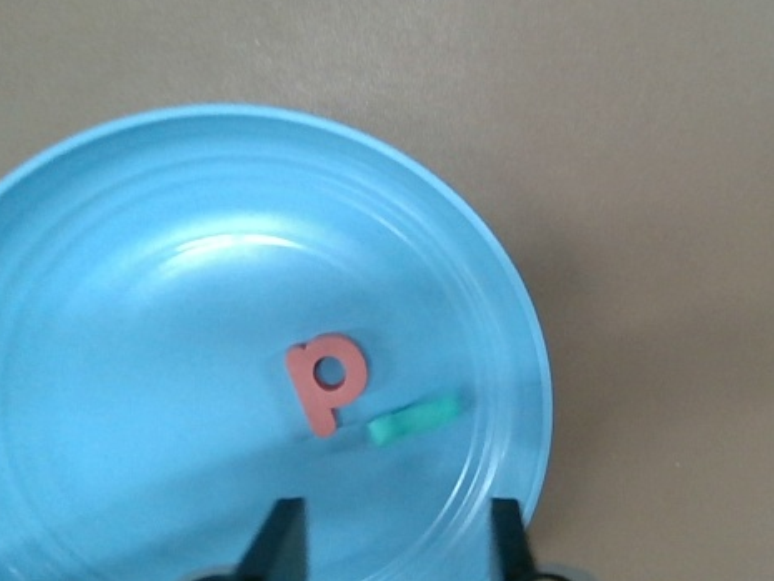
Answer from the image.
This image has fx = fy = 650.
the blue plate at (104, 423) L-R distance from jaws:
9.9 centimeters left
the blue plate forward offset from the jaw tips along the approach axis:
4.8 centimeters
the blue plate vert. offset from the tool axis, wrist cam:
1.4 centimeters up
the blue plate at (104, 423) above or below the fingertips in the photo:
above
